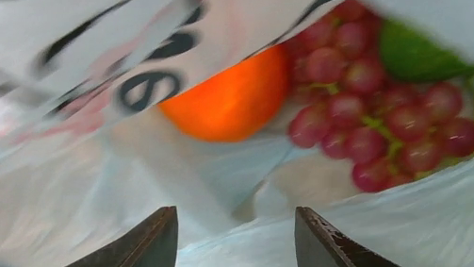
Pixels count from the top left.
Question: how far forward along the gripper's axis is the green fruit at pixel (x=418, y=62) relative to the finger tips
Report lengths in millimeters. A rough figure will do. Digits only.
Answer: 80

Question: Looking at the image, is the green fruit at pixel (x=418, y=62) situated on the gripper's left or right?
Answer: right

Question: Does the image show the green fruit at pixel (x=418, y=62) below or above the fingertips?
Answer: above

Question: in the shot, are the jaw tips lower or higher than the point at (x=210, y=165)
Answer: lower

